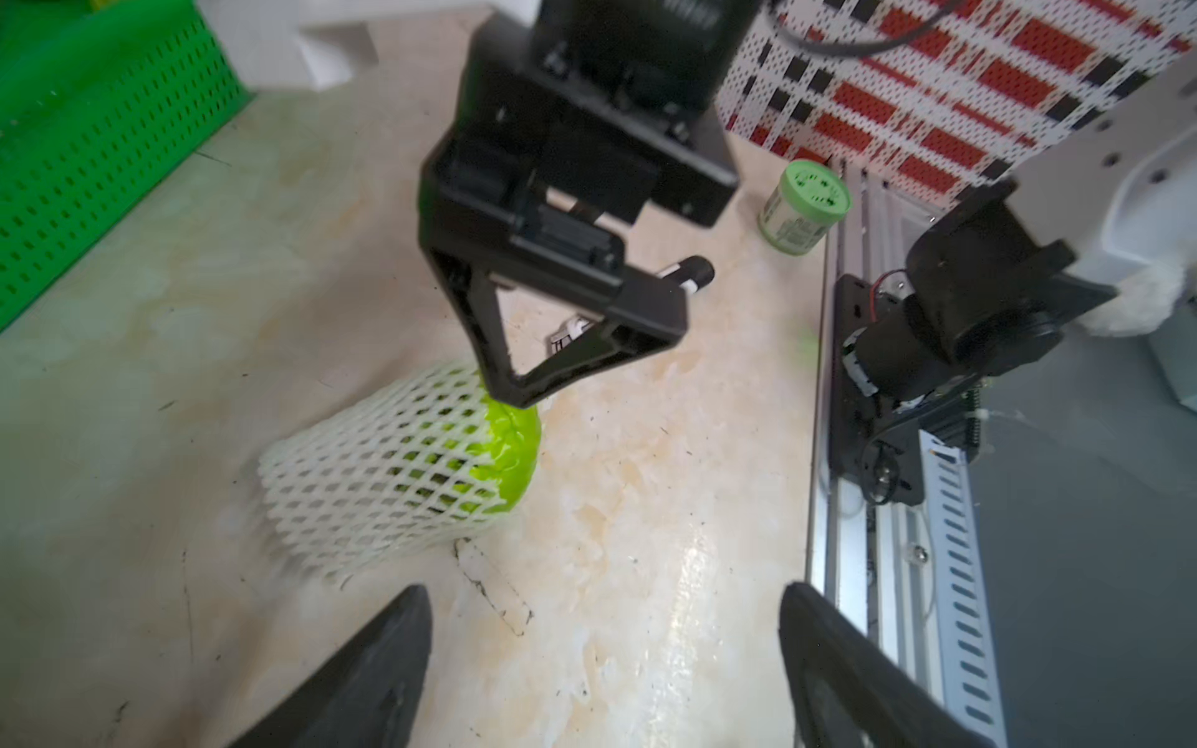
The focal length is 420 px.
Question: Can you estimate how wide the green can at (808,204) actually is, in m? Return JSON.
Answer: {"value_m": 0.059}

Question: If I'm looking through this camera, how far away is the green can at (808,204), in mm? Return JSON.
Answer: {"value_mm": 371}

